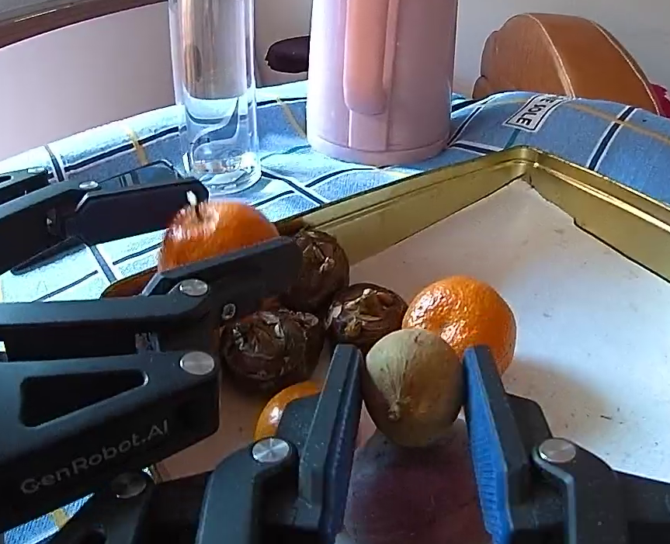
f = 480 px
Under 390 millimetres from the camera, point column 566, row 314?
Yes

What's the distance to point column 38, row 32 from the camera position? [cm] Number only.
102.0

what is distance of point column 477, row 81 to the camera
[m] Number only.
2.024

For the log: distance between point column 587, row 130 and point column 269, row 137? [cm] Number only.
29.3

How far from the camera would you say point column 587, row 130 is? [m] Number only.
0.348

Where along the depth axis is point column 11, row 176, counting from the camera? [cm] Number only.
14.3

